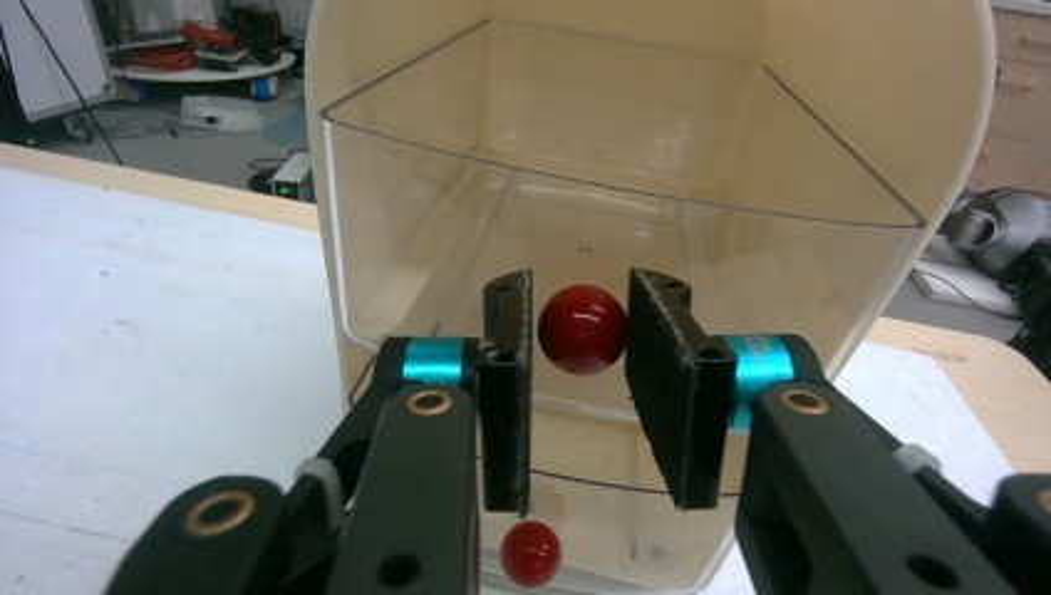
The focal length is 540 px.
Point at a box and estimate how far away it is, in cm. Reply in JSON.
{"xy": [868, 122], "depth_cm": 13.2}
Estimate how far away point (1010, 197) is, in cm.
168.2
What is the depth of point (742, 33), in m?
0.22
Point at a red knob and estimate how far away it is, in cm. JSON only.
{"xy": [583, 328], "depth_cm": 10.8}
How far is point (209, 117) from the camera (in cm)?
221.2
